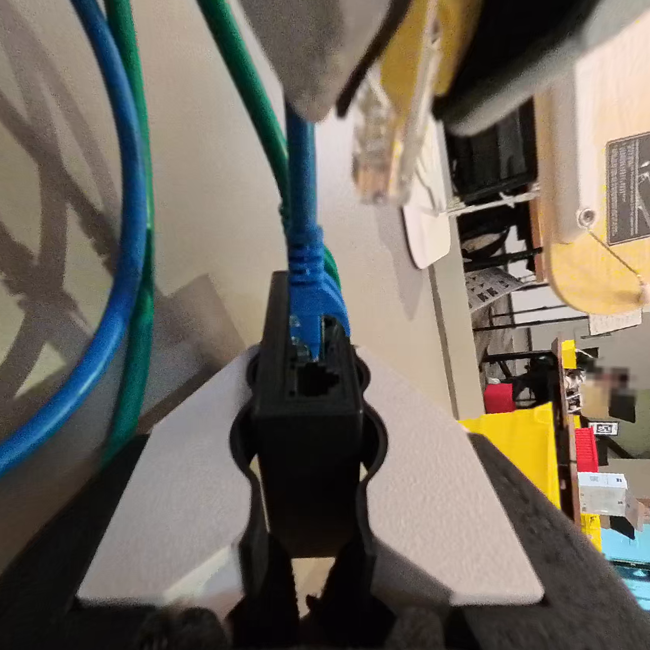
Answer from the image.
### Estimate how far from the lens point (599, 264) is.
33.5 cm

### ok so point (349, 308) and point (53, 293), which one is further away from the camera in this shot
point (349, 308)

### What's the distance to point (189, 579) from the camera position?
5.9 cm

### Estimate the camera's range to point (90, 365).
10.4 cm

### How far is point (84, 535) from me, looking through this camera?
6.5 cm

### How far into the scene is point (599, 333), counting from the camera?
322.5 cm

